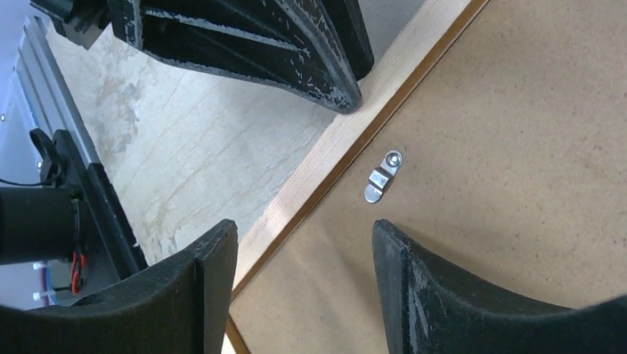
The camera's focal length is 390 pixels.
Relative to the camera, the spot at column 356, row 12 sits at a depth of 135 mm.
Looking through the camera, the spot at column 146, row 197 is about 286 mm away.
From the lens, the spot at column 46, row 181 is about 362 mm away.
Compared with the spot at column 70, row 319, the spot at column 33, row 121 is farther from the lens by 390 mm.
The distance from the camera to the spot at column 15, row 244 is 286 mm.
The distance from the camera to the spot at column 411, row 187 is 145 mm.
